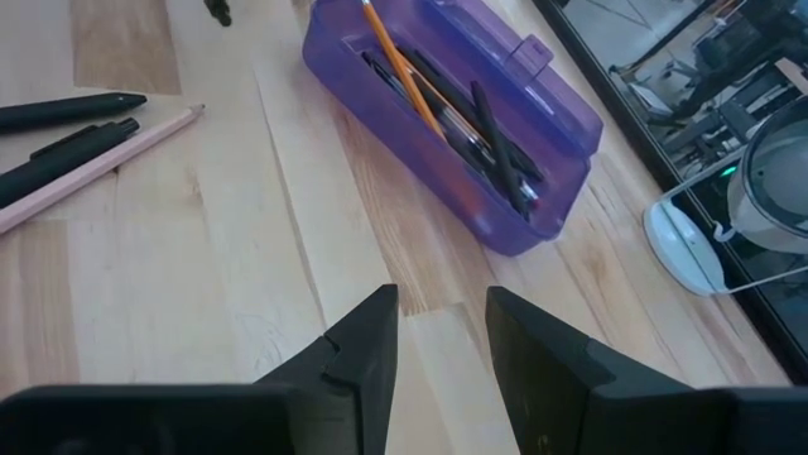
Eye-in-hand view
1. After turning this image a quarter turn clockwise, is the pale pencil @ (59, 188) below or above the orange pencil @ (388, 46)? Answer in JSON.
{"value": "above"}
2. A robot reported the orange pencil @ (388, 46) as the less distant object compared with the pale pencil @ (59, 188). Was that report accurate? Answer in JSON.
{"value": "no"}
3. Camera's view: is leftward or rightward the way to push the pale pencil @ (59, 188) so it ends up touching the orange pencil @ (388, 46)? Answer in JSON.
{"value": "rightward"}
